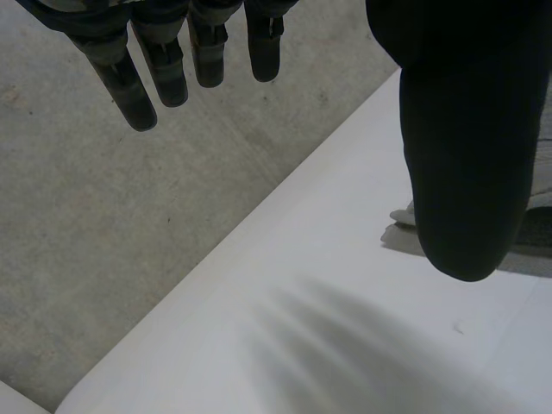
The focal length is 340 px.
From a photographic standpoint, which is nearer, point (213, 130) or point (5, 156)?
point (5, 156)

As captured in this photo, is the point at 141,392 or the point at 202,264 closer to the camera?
the point at 141,392

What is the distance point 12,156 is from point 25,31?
0.198 metres

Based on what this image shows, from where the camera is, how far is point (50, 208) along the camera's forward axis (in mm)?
555

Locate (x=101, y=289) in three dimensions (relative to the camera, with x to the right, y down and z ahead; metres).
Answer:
(-0.309, 0.140, 0.592)

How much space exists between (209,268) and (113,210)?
0.645 ft

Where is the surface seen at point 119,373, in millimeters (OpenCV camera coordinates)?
(-241, 251, 515)

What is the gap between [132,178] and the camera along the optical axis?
23.77 inches

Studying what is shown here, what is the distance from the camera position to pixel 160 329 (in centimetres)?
54.4

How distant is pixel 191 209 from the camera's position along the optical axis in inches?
25.54

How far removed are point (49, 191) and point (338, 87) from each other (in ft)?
2.002

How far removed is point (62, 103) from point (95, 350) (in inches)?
16.87

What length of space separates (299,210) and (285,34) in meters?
0.401

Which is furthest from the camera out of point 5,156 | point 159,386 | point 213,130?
point 213,130

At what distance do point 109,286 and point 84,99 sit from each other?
1.068 ft

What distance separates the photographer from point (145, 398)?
42.4cm

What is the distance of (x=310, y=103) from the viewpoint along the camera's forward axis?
740 mm

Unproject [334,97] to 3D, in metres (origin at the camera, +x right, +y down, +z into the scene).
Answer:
(0.130, -0.253, 0.764)

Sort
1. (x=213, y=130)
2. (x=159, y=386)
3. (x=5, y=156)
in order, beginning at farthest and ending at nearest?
(x=213, y=130) → (x=5, y=156) → (x=159, y=386)

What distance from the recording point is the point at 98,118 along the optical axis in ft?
1.895

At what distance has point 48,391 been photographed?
0.567 m

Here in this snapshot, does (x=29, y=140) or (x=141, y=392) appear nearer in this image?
(x=141, y=392)

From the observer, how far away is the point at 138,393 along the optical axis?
44.2 cm
